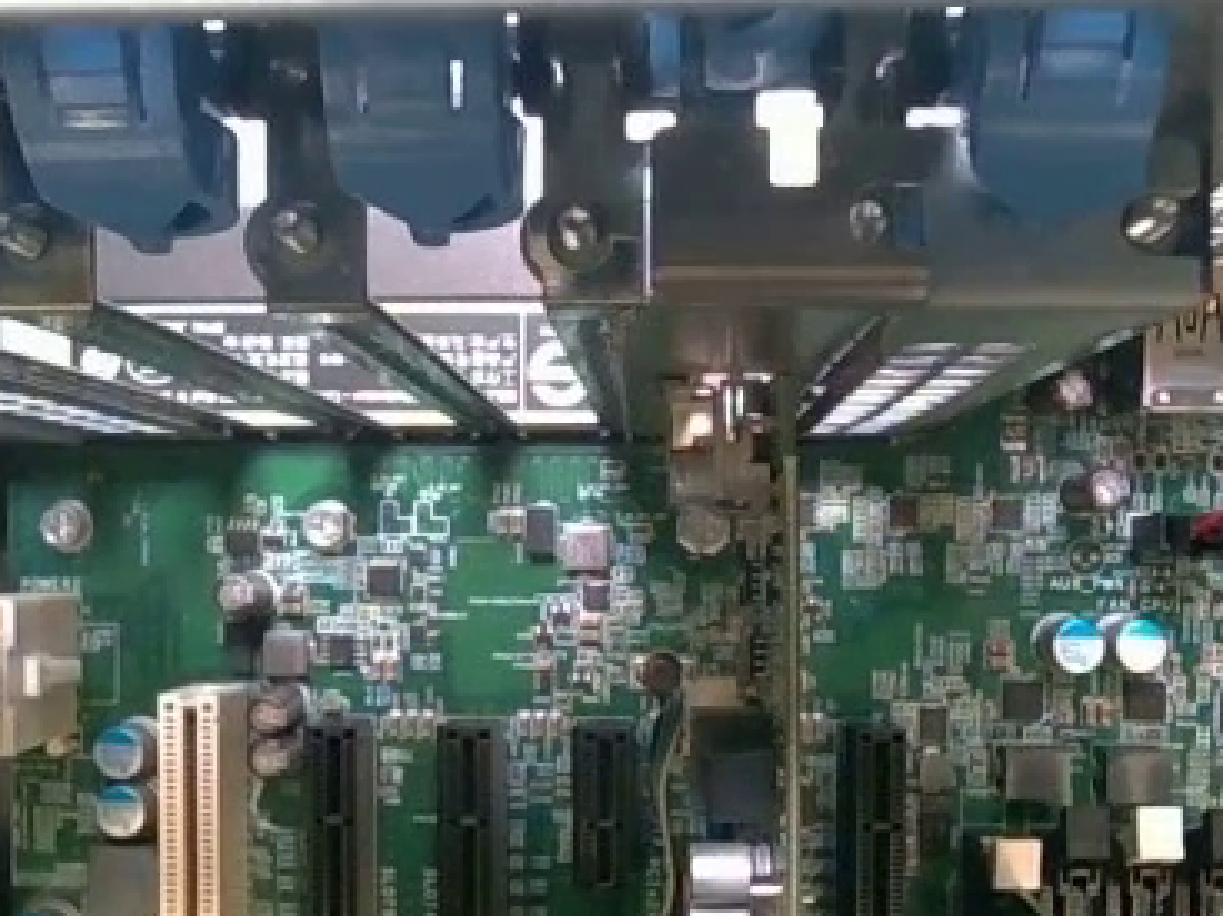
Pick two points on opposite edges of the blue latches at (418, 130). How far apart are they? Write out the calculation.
Actual size: about 1.2 cm
Opposite edges: (329, 138), (512, 122)
Size in the image = sqrt((512 - 329)^2 + (138 - 122)^2) = 184 px
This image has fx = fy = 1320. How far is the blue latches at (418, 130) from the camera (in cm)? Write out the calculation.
Distance = focal length * actual size / size in the image = 1320 * 1.2 / 184 = 8.6 cm
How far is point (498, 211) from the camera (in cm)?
8.8
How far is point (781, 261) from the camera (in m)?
0.09
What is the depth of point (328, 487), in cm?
20.6
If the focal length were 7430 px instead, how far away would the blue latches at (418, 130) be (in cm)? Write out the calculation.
Distance = focal length * actual size / size in the image = 7430 * 1.2 / 184 = 48.5 cm
